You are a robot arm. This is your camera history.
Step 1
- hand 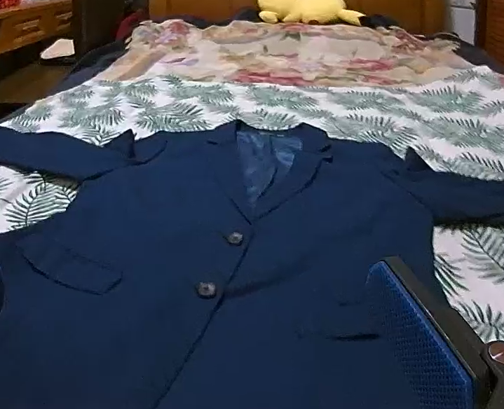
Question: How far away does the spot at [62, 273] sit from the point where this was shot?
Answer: 407 millimetres

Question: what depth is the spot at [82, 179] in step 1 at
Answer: 596 millimetres

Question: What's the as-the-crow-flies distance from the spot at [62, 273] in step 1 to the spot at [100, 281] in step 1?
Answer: 42 millimetres

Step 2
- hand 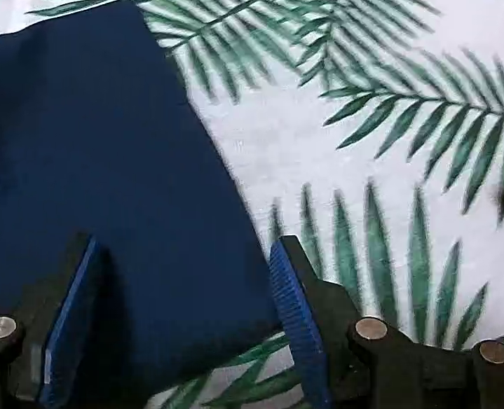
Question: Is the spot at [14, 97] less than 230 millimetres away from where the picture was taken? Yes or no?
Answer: yes

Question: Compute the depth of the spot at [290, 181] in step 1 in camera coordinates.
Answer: 608 millimetres

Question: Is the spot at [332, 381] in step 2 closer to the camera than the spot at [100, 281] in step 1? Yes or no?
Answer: yes

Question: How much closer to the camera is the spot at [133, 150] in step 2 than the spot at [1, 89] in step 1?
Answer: 1262 millimetres

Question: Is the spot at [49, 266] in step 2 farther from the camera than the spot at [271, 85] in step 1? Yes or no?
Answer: no

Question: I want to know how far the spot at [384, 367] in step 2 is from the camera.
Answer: 73 millimetres

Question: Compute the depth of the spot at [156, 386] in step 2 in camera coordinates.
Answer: 101 millimetres

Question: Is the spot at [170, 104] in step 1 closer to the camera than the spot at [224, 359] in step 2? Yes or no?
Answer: no

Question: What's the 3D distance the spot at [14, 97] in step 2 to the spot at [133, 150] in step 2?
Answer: 47 millimetres

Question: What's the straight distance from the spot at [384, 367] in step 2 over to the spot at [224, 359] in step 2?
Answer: 43 millimetres

